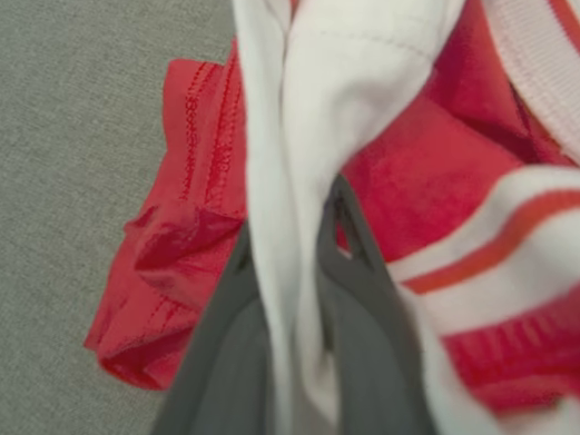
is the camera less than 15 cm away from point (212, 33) Nope
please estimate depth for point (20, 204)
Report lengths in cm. Approximately 22.0 cm.
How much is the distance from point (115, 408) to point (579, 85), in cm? It comes to 17.0 cm.
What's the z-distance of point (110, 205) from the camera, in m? Close to 0.207 m.
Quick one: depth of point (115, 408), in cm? 18.5 cm, roughly.
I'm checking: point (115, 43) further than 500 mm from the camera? Nope
